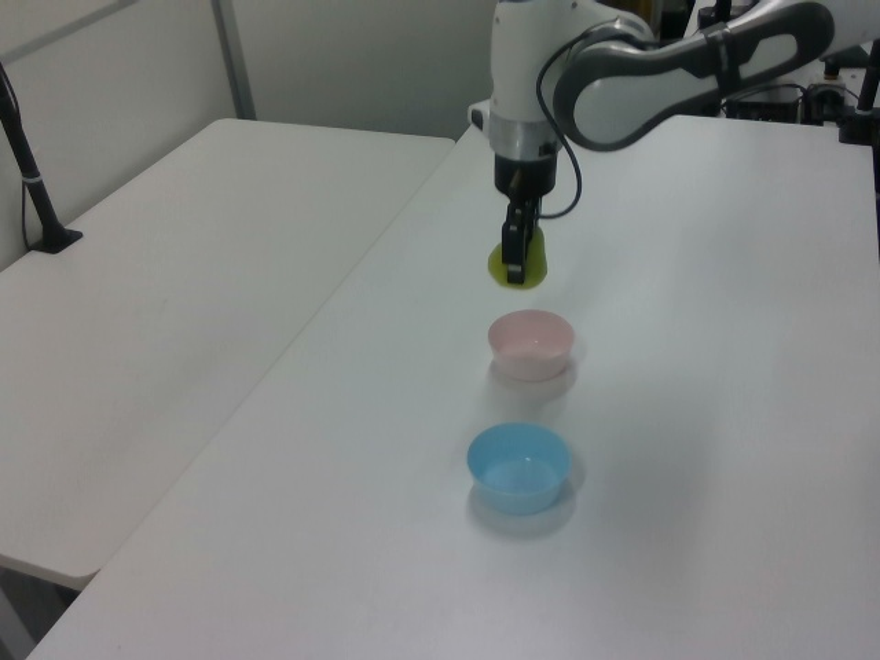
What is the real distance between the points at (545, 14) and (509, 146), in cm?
15.0
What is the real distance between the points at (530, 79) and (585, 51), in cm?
7.7
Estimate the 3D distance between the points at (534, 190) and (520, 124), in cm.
8.9
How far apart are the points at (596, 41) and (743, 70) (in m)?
0.144
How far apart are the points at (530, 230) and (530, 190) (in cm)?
5.9
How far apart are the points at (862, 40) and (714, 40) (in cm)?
15.2
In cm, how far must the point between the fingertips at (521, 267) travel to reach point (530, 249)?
3.3
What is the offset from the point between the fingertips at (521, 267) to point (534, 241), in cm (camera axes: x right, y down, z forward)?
1.7, -3.5, 0.7
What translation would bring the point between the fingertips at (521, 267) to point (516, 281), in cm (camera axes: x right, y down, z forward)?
-1.1, 2.0, -3.9
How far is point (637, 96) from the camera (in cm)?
79.2
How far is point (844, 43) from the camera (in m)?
0.784
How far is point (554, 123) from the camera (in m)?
0.926
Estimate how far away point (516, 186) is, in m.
0.976
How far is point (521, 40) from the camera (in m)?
0.862
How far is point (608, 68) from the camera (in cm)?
78.9
